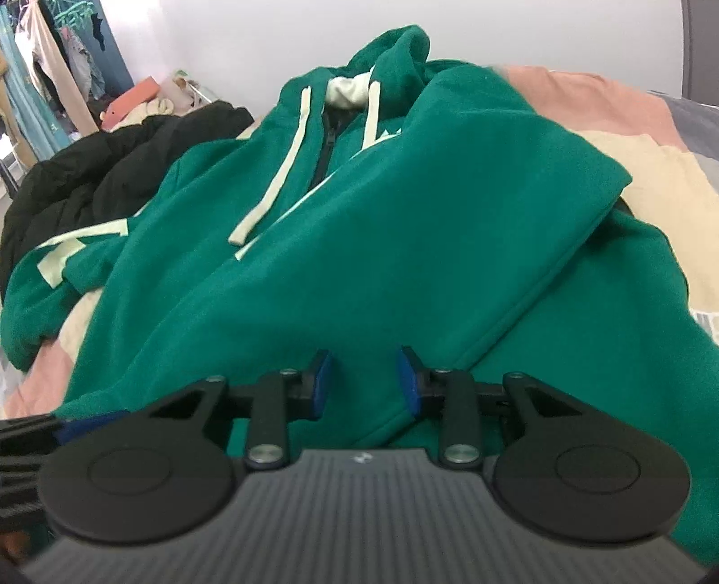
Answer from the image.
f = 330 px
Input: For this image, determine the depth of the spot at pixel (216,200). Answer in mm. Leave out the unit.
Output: 318
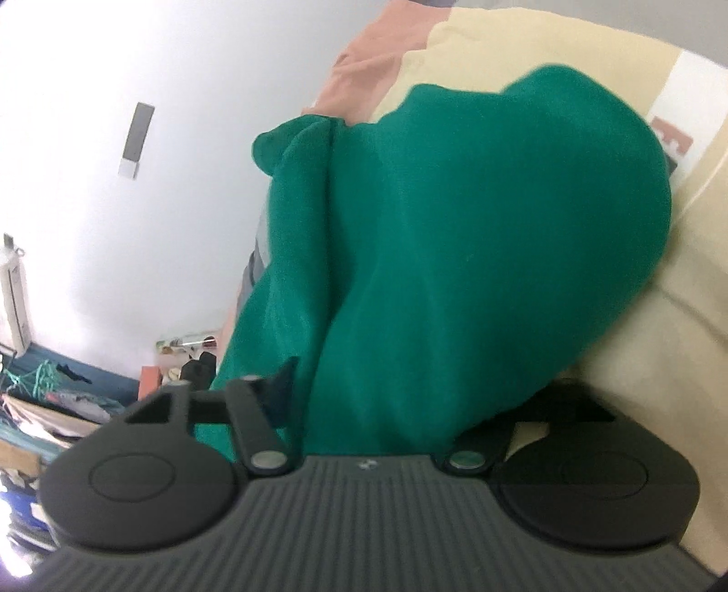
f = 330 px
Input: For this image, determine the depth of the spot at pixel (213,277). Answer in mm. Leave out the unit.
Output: 1642
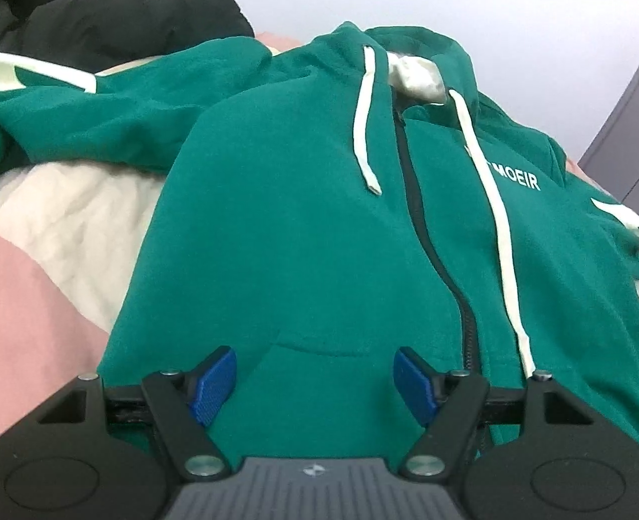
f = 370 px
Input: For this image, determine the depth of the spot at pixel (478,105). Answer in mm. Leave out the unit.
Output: 464
